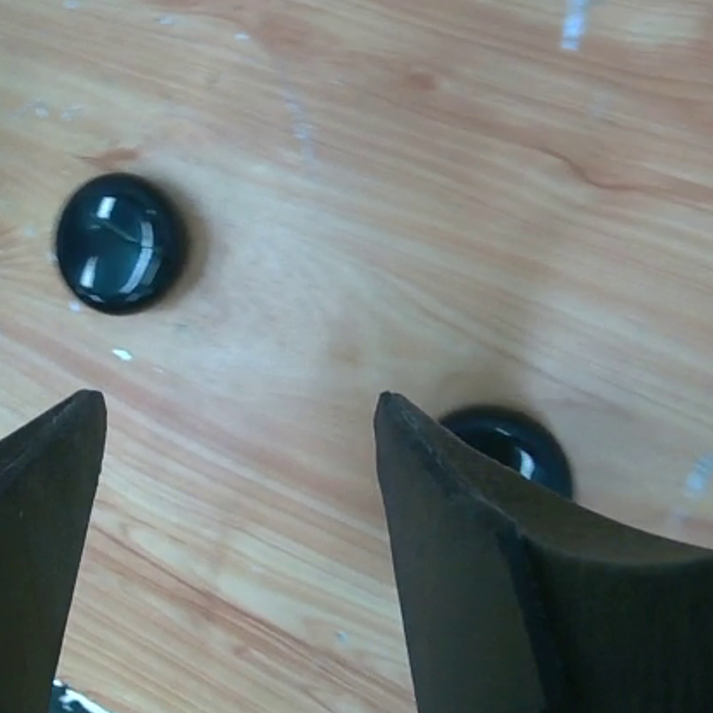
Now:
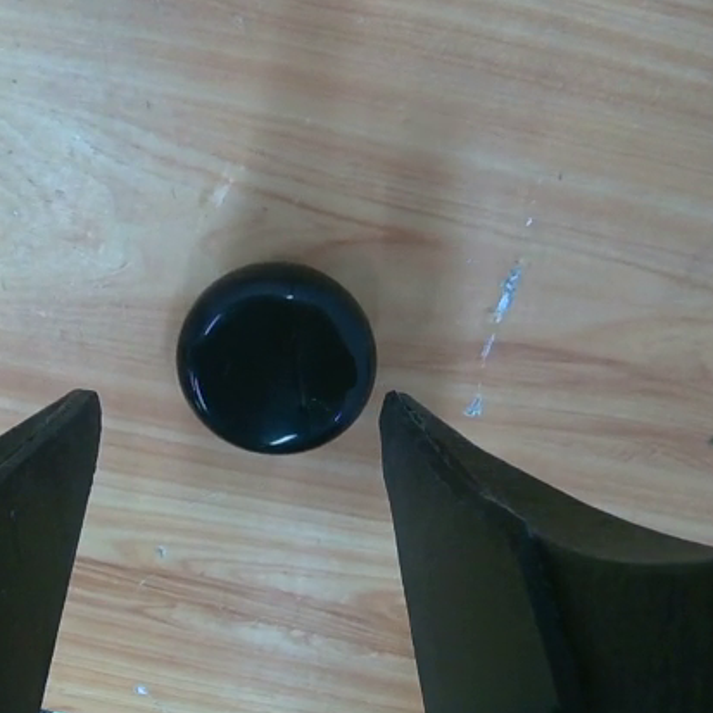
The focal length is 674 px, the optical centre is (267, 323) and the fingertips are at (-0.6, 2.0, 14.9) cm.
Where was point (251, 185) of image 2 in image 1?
[492, 345]
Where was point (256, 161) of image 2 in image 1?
[500, 327]
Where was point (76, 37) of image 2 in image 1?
[385, 216]
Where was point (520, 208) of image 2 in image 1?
out of view
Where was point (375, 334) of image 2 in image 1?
[579, 481]
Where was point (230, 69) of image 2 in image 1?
[494, 257]
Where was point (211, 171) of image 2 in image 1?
[463, 329]
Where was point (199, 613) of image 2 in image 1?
[360, 708]
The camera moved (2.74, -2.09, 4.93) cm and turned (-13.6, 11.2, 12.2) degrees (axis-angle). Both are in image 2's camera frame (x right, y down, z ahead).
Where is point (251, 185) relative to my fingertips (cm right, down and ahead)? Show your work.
Same point in image 1: (492, 345)
Lens distortion: small
Without the rotation = (492, 345) rotated by (13.6, -11.2, -12.2) degrees = (340, 152)
Shift in x = 340 - 251 = 89 px
Pixels from centre = 340 - 267 = 73 px
Depth = (focal length · move right - pixels from centre · move ahead) / shift = (674 · 2.74 - 73 · 4.93) / 89 = (1846.76 - 359.89) / 89 = 1486.87 / 89 = 16.7 cm
Right of the camera = (x - centre x) · depth / focal length = (251 - 267) · 16.7 / 674 = -0.4 cm
Down from the camera = (y - centre y) · depth / focal length = (185 - 323) · 16.7 / 674 = -3.4 cm
From the fingertips = (right, down, depth) - fingertips = (-0.4, -3.4, 16.7) - (-0.6, 2.0, 14.9) = (0.2, -5.4, 1.8) cm
Would closing now pinch that exact spot? no
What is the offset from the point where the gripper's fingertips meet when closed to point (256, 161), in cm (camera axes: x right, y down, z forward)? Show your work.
Same point in image 1: (500, 327)
Lens distortion: small
Without the rotation = (500, 327) rotated by (13.6, -11.2, -12.2) degrees = (345, 133)
Shift in x = 345 - 256 = 89 px
Pixels from centre = 345 - 267 = 78 px
Depth = (focal length · move right - pixels from centre · move ahead) / shift = (674 · 2.74 - 78 · 4.93) / 89 = (1846.76 - 384.54) / 89 = 1462.22 / 89 = 16.4 cm
Right of the camera = (x - centre x) · depth / focal length = (256 - 267) · 16.4 / 674 = -0.3 cm
Down from the camera = (y - centre y) · depth / focal length = (161 - 323) · 16.4 / 674 = -3.9 cm
From the fingertips = (right, down, depth) - fingertips = (-0.3, -3.9, 16.4) - (-0.6, 2.0, 14.9) = (0.3, -5.9, 1.5) cm
Would closing now pinch that exact spot? no
